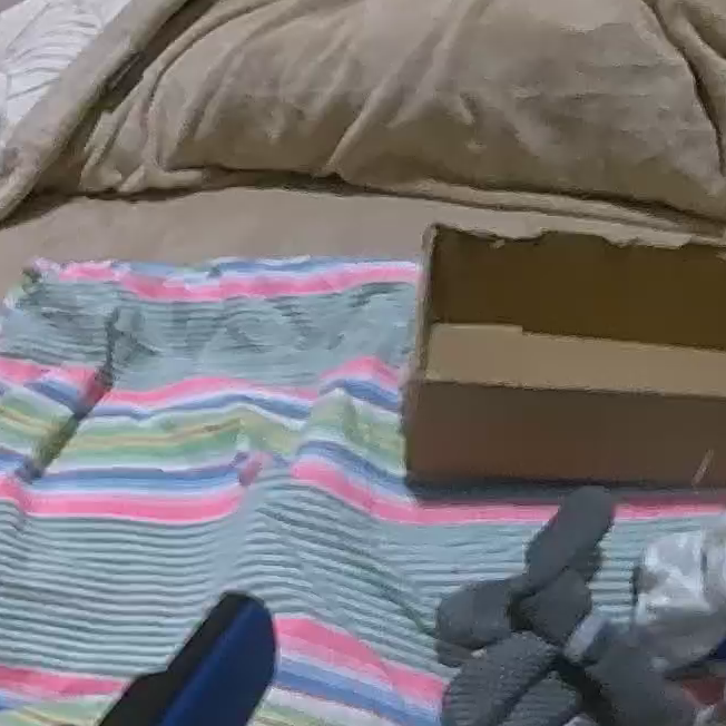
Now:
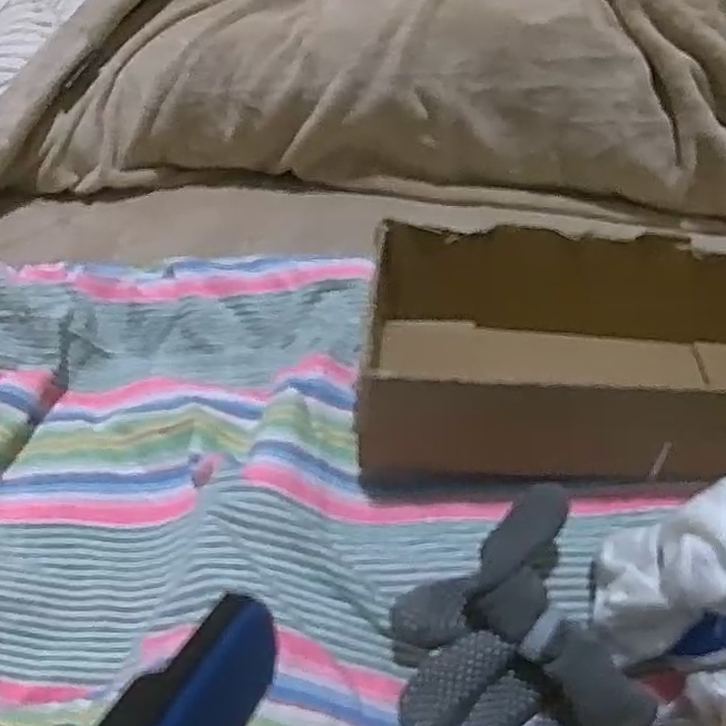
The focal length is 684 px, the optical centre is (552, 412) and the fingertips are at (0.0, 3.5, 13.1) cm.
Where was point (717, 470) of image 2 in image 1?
out of view
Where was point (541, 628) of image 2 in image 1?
[584, 631]
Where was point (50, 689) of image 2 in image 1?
[91, 682]
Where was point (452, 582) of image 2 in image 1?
[496, 584]
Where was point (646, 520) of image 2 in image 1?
[690, 526]
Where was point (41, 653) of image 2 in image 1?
[84, 645]
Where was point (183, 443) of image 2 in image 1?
[229, 442]
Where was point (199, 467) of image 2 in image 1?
[246, 465]
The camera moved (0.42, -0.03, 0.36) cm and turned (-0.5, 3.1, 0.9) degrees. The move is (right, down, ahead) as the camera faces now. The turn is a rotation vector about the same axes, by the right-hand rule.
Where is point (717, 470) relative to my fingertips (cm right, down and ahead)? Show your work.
In image 1: out of view, so can't triangulate
Estimated depth ~ 34.5 cm
Right of the camera ~ 8.5 cm
Down from the camera ~ 3.0 cm
Offset = (right, down, depth) - fingertips = (8.5, 3.0, 34.5) - (0.0, 3.5, 13.1) = (8.5, -0.5, 21.4) cm
Between the fingers? no
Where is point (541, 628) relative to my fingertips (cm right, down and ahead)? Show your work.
In image 1: (584, 631)
Lens distortion: small
Without the rotation = (584, 631) rotated by (0.5, -3.1, -0.9) degrees = (550, 624)
Parallax in x = 550 - 541 = 9 px, too small to triangulate
Estimated depth ~ 25.3 cm
Right of the camera ~ -0.4 cm
Down from the camera ~ 8.3 cm
Offset = (right, down, depth) - fingertips = (-0.4, 8.3, 25.3) - (0.0, 3.5, 13.1) = (-0.4, 4.8, 12.2) cm
Between the fingers? no
